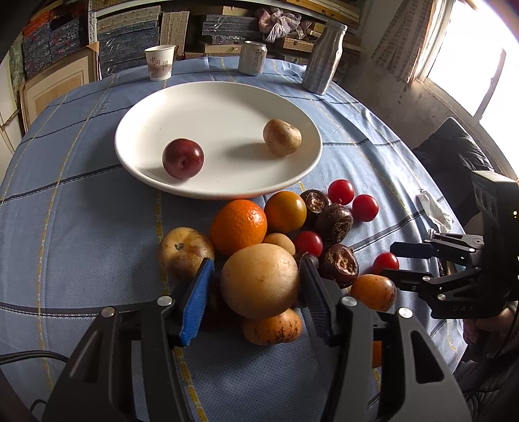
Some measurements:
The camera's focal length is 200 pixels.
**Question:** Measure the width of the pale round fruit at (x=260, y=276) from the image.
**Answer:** 0.043 metres

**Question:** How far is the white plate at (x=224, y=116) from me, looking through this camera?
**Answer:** 0.269 metres

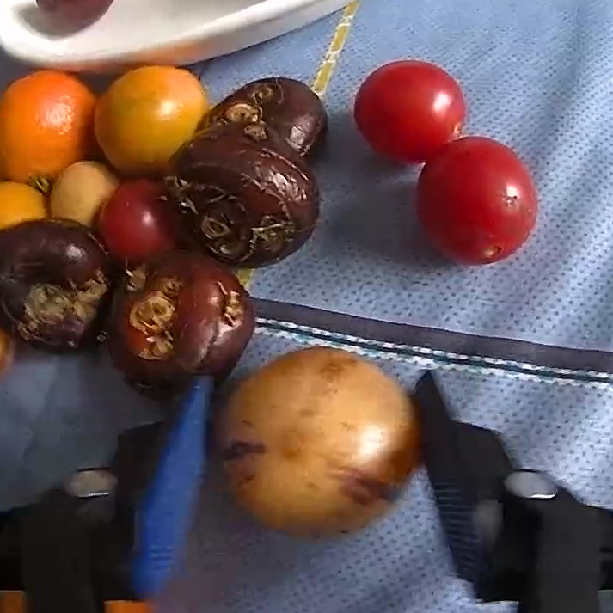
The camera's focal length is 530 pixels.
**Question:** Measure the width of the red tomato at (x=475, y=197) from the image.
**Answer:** 0.030 metres

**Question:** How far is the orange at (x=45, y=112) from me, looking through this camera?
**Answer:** 0.161 metres

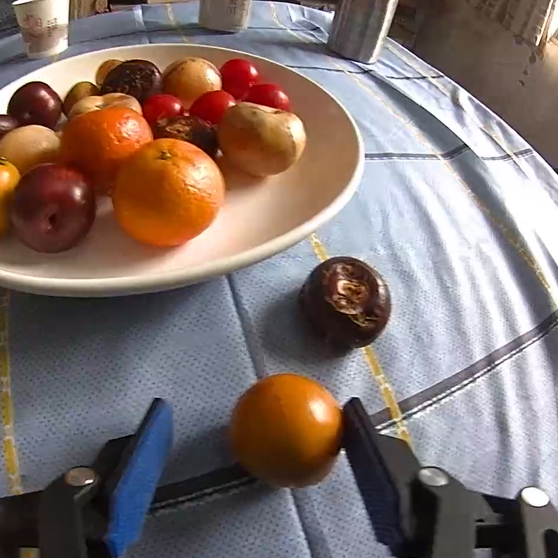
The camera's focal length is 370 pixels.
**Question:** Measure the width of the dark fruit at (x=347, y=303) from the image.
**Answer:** 0.039 metres

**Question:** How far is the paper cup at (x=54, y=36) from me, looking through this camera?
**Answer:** 0.281 metres

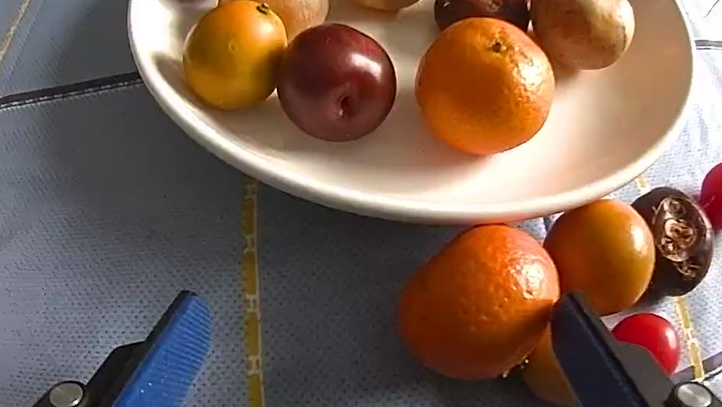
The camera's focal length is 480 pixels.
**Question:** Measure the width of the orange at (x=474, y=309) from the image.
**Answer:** 0.044 metres

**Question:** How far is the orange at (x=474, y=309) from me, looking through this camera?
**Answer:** 0.112 metres

